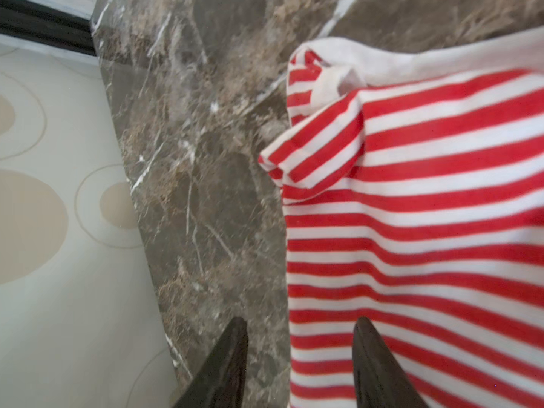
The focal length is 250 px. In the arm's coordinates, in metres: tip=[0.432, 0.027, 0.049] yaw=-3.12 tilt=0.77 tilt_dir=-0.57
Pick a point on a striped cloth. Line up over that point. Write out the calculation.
Striped cloth: pixel (472, 186)
Spot straight below the gripper: (329, 308)
Gap right in the picture ≈ 0.050 m
Gap up in the picture ≈ 0.052 m
Picture right, in the arm's axes = (cos(yaw), sin(yaw)) = (cos(-3.12), sin(-3.12)) = (-1.000, -0.022)
Picture up, in the arm's axes = (-sin(yaw), cos(yaw)) = (0.022, -1.000)
Move = gap right * picture right + gap up * picture up = 0.050 * (-1.000, -0.022) + 0.052 * (0.022, -1.000) = (-0.049, -0.053) m
New position = tip + move = (0.432, 0.027) + (-0.049, -0.053) = (0.383, -0.026) m
Length of the move = sqrt((-0.049)^2 + (-0.053)^2) = 0.072 m
Already lined up (within 0.02 m)? 0.072 >= 0.02, so no
